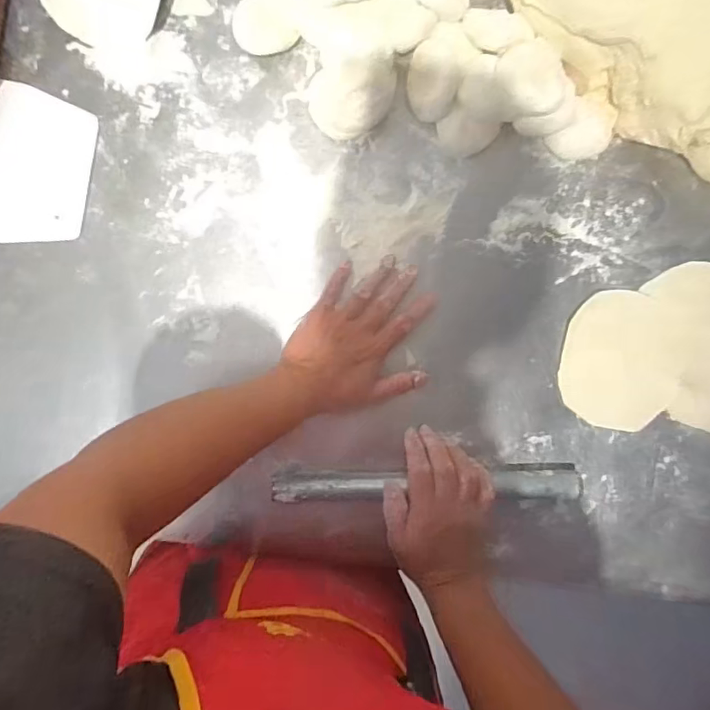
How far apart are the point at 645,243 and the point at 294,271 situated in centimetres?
34.4

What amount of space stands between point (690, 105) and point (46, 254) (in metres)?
0.60

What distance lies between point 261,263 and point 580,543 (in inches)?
16.51

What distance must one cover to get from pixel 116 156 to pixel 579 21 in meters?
0.44

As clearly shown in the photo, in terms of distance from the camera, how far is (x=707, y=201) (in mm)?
485

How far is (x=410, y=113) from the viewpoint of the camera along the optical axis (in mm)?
484

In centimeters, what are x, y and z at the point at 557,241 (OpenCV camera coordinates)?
(19.9, -11.2, 49.4)

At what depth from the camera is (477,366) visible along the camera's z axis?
0.51 meters

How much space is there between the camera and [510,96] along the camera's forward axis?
43.6 cm

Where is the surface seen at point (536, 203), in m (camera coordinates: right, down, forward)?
(0.178, -0.149, 0.492)

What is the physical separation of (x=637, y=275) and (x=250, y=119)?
408 millimetres

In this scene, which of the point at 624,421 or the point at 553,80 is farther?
the point at 624,421

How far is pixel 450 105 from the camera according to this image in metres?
0.46

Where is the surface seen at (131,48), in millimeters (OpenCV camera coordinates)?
(-214, -292, 470)

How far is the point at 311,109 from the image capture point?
0.47 meters

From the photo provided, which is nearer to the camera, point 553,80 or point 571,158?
point 553,80

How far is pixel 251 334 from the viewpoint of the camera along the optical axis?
0.50m

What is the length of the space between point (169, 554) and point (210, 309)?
0.29 m

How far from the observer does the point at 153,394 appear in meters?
0.50

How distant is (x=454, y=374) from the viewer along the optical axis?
510 mm
